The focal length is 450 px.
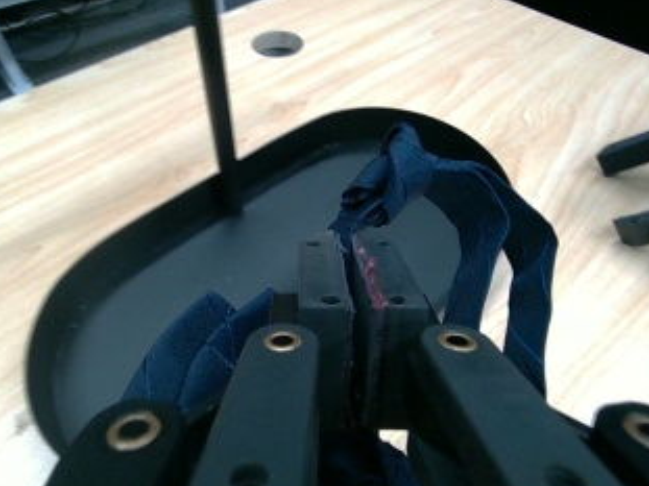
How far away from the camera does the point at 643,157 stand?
32.2 centimetres

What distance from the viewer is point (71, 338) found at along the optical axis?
0.24 metres

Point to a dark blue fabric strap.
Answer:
(485, 215)

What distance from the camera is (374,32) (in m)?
0.46

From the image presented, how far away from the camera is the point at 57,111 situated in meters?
0.36

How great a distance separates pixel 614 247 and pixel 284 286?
21.3 cm

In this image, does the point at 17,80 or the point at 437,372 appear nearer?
the point at 437,372

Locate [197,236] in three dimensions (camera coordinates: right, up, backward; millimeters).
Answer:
(-81, 4, -284)

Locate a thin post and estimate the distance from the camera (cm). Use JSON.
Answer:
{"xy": [213, 101], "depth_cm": 22.3}

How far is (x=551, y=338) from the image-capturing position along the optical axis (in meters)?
0.26

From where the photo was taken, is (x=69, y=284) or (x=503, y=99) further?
(x=503, y=99)

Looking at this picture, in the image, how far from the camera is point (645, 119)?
1.263ft

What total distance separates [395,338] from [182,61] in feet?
1.34

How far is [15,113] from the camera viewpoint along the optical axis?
35.8 cm

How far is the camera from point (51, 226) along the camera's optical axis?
28.8cm

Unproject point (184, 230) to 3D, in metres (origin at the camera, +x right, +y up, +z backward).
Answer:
(-0.089, 0.008, -0.283)

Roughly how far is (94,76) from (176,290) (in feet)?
0.83

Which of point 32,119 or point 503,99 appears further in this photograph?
point 503,99

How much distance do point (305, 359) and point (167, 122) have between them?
338mm
